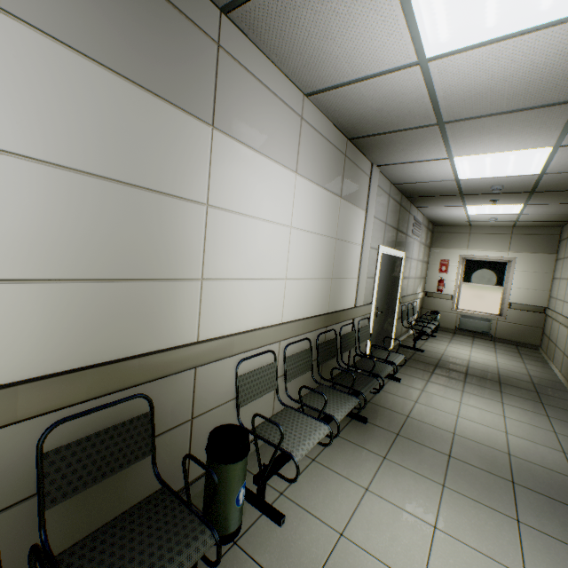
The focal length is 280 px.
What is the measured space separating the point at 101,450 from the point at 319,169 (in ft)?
9.49

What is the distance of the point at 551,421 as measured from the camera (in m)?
3.78

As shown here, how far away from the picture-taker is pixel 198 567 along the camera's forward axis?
163 centimetres

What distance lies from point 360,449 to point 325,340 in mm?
1261

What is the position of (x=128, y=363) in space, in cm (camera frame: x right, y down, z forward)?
(-85, 43, 154)

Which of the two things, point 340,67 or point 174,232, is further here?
point 340,67

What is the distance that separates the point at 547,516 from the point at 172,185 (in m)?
3.66

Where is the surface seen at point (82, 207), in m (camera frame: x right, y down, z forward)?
(-0.94, -0.36, 1.33)

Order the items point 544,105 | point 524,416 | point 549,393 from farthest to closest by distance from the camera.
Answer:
point 549,393, point 524,416, point 544,105

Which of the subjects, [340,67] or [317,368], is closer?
[340,67]

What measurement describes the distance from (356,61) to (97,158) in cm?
191

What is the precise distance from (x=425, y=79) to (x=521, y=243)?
789 centimetres

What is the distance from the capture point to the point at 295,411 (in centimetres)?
253

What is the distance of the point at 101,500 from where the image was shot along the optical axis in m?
1.57

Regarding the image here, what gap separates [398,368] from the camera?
5211 millimetres

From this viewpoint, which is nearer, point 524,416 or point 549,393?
point 524,416

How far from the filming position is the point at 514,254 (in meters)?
7.97

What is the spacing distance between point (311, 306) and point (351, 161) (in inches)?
75.6

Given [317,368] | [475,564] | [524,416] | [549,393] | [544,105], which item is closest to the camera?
[475,564]

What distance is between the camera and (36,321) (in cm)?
124

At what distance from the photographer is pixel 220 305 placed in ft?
6.90

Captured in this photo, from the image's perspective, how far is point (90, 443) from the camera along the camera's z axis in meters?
1.41

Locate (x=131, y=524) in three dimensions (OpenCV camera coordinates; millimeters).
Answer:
(-733, 1157, 1368)
